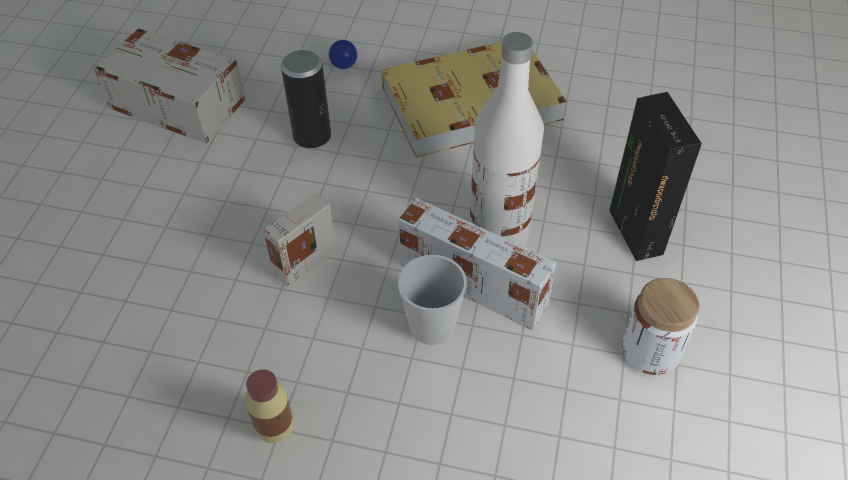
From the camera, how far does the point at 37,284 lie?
1049 mm

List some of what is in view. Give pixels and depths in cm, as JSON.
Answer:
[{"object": "book", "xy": [457, 96], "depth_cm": 120.4}, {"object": "jar", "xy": [660, 326], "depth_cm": 89.3}]

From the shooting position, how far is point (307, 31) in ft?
4.429

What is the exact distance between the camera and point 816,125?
1.213 meters

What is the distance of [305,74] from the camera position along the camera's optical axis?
1.087 meters

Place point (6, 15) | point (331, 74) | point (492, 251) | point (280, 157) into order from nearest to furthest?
1. point (492, 251)
2. point (280, 157)
3. point (331, 74)
4. point (6, 15)

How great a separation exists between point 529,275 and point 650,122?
21.3 centimetres

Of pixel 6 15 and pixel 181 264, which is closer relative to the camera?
pixel 181 264

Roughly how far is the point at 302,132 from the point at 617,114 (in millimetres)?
444

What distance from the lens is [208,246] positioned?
1085mm

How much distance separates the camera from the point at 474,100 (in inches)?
47.18

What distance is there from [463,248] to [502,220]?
0.252 feet

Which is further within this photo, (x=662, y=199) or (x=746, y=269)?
(x=746, y=269)

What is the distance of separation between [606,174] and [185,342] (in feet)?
1.902

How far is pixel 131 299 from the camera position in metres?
1.035

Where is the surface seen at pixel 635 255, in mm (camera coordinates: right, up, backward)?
(259, -19, -1063)

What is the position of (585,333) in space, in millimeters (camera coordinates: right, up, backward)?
(187, -108, -1001)

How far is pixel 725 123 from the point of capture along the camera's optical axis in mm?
1217
